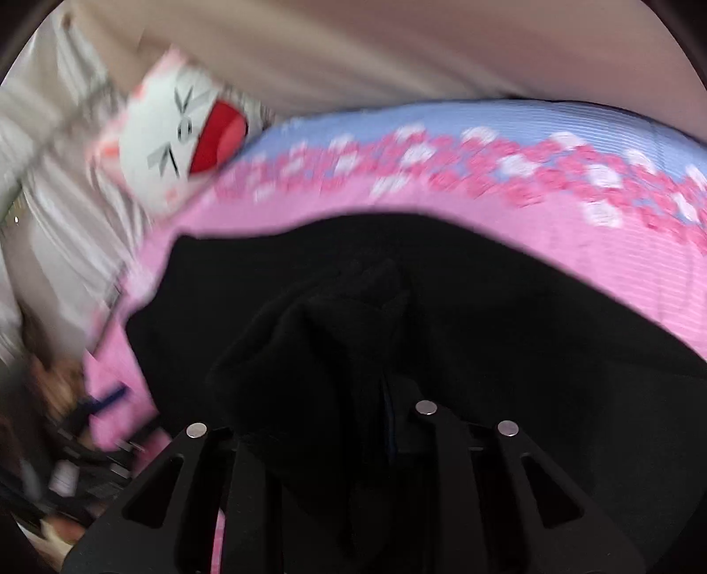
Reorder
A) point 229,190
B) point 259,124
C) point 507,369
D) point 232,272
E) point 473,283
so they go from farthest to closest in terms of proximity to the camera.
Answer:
point 259,124 → point 229,190 → point 232,272 → point 473,283 → point 507,369

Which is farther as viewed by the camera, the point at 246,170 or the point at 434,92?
the point at 246,170

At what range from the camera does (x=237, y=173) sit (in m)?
0.451

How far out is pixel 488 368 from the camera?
11.5 cm

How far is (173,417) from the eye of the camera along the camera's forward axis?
16.4 cm

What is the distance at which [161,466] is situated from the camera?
0.045 meters

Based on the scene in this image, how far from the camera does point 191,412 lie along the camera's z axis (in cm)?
16.5

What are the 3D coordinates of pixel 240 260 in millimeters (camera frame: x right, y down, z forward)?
(-101, -23, 230)

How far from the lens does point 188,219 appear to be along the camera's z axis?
43.6cm

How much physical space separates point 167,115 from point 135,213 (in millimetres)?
314

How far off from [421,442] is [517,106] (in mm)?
359

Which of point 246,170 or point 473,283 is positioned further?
point 246,170

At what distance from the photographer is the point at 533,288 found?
11.9 centimetres

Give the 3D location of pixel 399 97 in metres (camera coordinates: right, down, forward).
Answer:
(0.067, -0.272, 0.319)

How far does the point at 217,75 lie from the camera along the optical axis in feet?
1.286

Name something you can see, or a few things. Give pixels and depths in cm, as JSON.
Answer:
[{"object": "black pants", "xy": [442, 300], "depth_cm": 13.6}]

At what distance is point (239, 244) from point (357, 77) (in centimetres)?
28.9

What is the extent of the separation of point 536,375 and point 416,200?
0.525 feet
